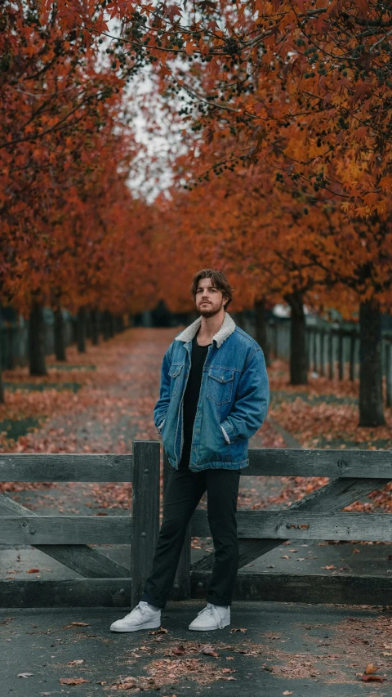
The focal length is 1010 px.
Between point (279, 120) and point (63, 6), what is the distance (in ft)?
6.38

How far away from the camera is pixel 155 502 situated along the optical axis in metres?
6.14

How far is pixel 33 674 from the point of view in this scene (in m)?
4.98

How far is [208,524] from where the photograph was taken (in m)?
6.15

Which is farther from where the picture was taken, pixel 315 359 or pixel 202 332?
pixel 315 359

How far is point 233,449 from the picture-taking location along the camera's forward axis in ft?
18.8

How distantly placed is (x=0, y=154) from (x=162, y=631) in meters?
7.79

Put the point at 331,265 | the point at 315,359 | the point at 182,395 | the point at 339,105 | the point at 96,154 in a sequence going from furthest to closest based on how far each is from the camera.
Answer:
the point at 315,359, the point at 331,265, the point at 96,154, the point at 339,105, the point at 182,395

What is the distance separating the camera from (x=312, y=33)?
7.82m

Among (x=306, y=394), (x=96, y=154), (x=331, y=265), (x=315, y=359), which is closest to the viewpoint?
(x=96, y=154)

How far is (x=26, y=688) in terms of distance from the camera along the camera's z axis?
4.77 meters

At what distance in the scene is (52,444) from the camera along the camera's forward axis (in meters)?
14.1

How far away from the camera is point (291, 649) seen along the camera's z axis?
17.7 feet

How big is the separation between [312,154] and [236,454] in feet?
12.5

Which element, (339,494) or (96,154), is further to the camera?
(96,154)

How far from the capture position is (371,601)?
6195 millimetres

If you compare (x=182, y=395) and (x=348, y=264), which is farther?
(x=348, y=264)

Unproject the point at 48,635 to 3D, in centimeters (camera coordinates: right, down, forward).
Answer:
(-83, 161, 565)

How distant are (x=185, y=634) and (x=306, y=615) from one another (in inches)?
34.0

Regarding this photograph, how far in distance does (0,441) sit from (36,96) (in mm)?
5227

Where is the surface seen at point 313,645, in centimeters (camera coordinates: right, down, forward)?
(64, 161, 548)

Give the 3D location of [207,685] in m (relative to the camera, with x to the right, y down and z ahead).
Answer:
(0.06, 1.60, 4.81)

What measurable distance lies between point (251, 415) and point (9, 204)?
835 cm
